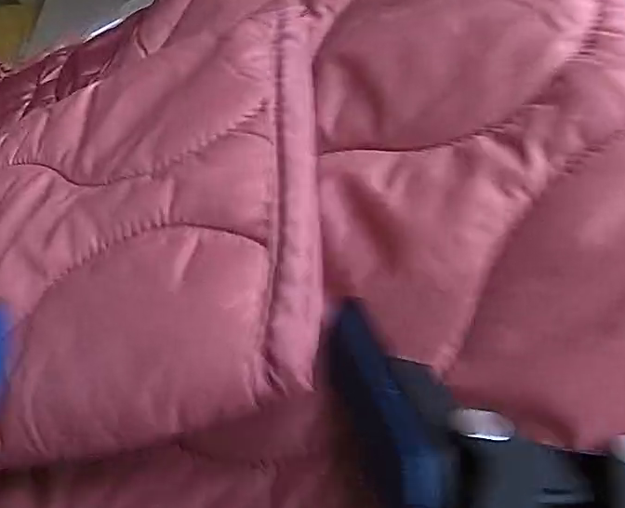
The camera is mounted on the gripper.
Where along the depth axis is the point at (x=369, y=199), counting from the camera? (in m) 0.132 metres.
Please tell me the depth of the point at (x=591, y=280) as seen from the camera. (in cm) 10.5 centimetres.
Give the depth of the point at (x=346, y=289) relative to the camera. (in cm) 12.6 centimetres.
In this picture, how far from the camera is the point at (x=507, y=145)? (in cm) 12.5 centimetres.
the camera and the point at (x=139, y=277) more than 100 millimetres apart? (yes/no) Yes.
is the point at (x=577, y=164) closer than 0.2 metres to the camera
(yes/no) Yes.
